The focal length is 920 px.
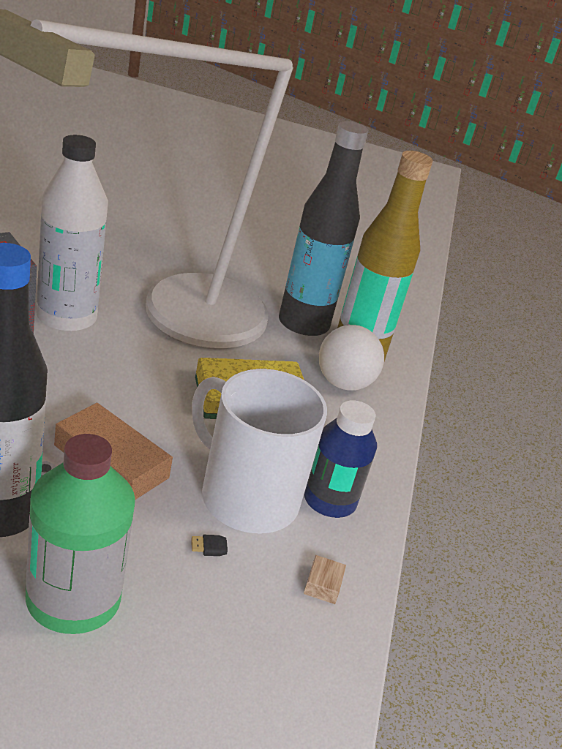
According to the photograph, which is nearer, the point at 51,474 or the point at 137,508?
the point at 51,474

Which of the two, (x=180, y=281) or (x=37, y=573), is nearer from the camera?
(x=37, y=573)

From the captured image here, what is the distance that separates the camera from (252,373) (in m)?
0.757

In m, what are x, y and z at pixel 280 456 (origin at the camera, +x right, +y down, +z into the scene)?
(0.000, 0.063, 0.708)

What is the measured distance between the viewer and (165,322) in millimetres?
952

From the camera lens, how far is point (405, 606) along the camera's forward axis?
1.730 metres

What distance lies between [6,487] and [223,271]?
0.388 m

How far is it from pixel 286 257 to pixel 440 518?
976 mm

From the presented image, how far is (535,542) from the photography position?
1947 mm

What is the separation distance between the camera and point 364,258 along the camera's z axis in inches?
36.26

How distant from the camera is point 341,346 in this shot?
2.972ft

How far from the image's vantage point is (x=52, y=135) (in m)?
1.306

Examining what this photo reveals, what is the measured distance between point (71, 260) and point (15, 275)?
0.305m

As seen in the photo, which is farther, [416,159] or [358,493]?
[416,159]

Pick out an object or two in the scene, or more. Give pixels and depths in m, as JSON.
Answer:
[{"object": "ball", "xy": [351, 358], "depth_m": 0.902}, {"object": "bottle", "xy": [342, 461], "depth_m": 0.753}]

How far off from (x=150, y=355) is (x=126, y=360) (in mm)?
26

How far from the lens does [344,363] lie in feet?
2.964

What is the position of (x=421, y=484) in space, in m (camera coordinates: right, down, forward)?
(0.312, 0.244, 2.026)
